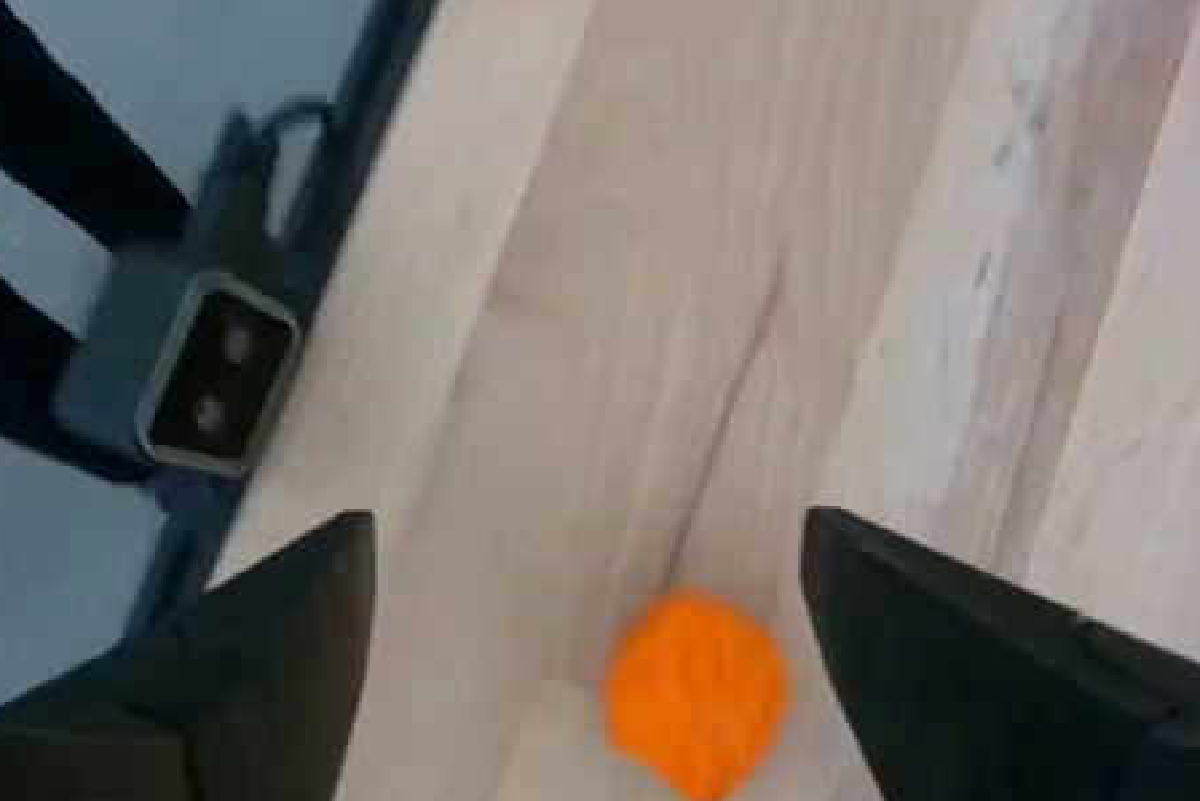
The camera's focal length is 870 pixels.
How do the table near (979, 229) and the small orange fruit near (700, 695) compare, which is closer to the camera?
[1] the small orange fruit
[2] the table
1
